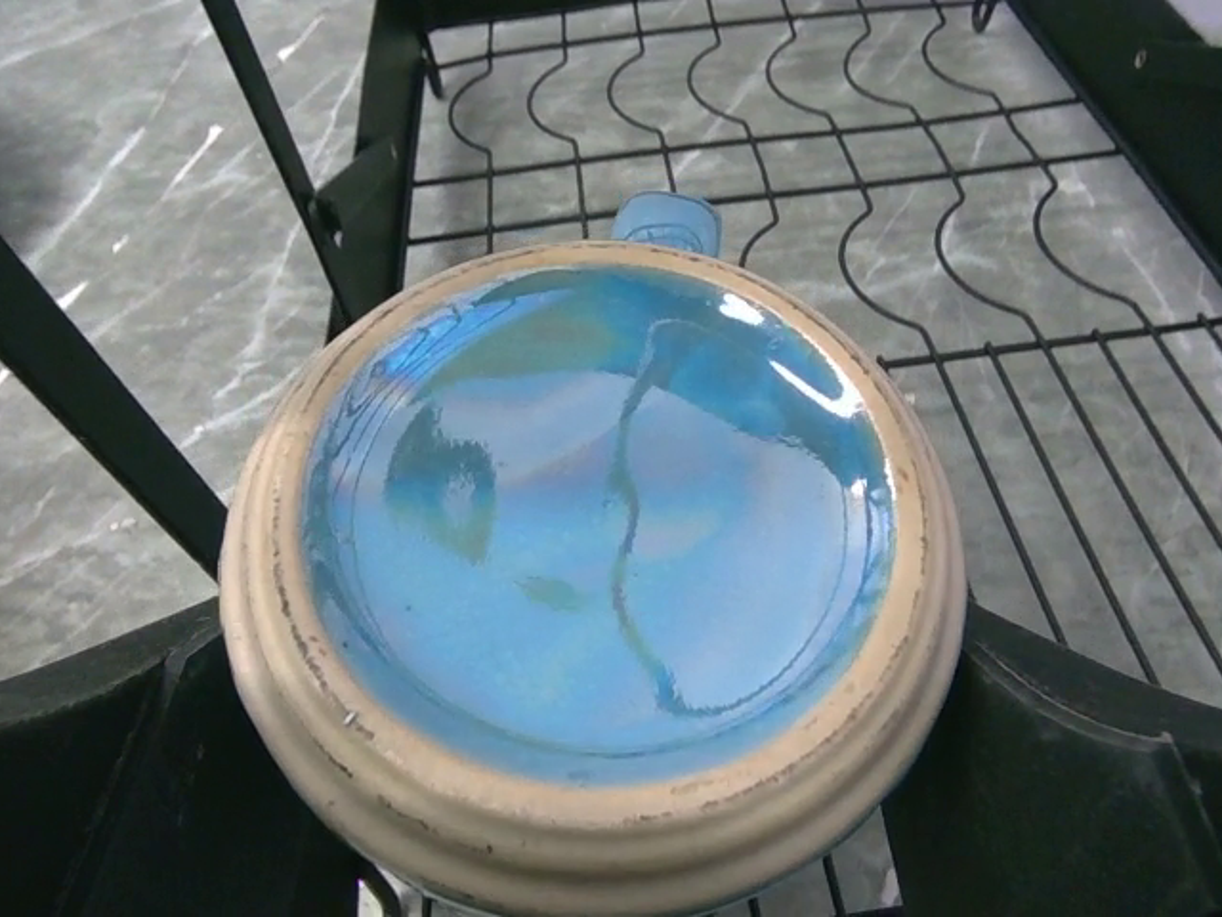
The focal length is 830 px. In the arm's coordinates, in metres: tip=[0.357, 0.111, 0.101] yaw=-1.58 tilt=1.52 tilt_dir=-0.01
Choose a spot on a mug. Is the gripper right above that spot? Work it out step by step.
Mug: at (590, 593)
Where the gripper would land: (605, 558)
Error right in the picture ≈ 0.005 m
Error up in the picture ≈ -0.036 m
Picture right, in the arm's axes = (cos(yaw), sin(yaw)) = (cos(-1.58), sin(-1.58)) = (-0.009, -1.000)
Picture up, in the arm's axes = (-sin(yaw), cos(yaw)) = (1.000, -0.009)
Move = error right * picture right + error up * picture up = 0.005 * (-0.009, -1.000) + (-0.036) * (1.000, -0.009) = (-0.036, -0.005) m
Target = tip + move = (0.357, 0.111) + (-0.036, -0.005) = (0.321, 0.106) m
Length of the move = sqrt((-0.036)^2 + (-0.005)^2) = 0.036 m
Lined up (within 0.02 m)? 0.036 >= 0.02, so no
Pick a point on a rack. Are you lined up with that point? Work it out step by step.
Rack: at (1137, 415)
Where the gripper would land: (605, 558)
Error right in the picture ≈ 0.163 m
Error up in the picture ≈ 0.098 m
Picture right, in the arm's axes = (cos(yaw), sin(yaw)) = (cos(-1.58), sin(-1.58)) = (-0.009, -1.000)
Picture up, in the arm's axes = (-sin(yaw), cos(yaw)) = (1.000, -0.009)
Move = error right * picture right + error up * picture up = 0.163 * (-0.009, -1.000) + 0.098 * (1.000, -0.009) = (0.097, -0.164) m
Target = tip + move = (0.357, 0.111) + (0.097, -0.164) = (0.454, -0.053) m
Length of the move = sqrt(0.097^2 + (-0.164)^2) = 0.191 m
Lined up (within 0.02 m)? 0.191 >= 0.02, so no
